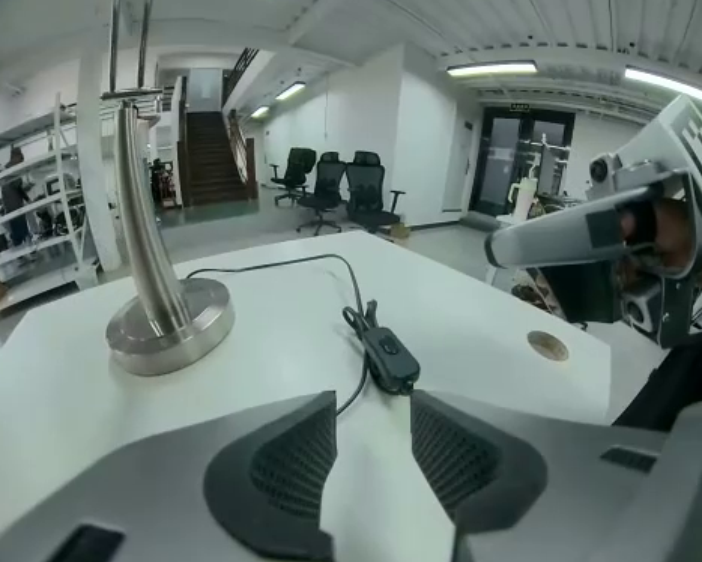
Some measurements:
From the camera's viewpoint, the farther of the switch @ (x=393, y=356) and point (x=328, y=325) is point (x=328, y=325).
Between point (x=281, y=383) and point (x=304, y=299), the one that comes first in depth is point (x=281, y=383).
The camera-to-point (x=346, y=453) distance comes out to 134 millimeters.
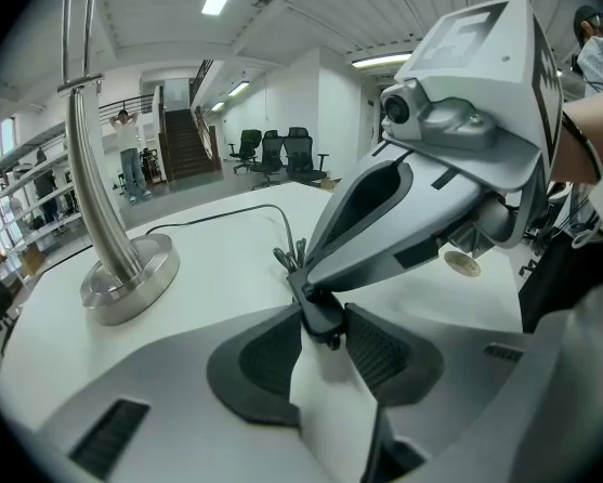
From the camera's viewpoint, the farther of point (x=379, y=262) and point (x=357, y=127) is point (x=357, y=127).
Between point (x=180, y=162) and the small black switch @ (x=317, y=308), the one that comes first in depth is the small black switch @ (x=317, y=308).
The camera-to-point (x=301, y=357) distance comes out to 111 millimeters.
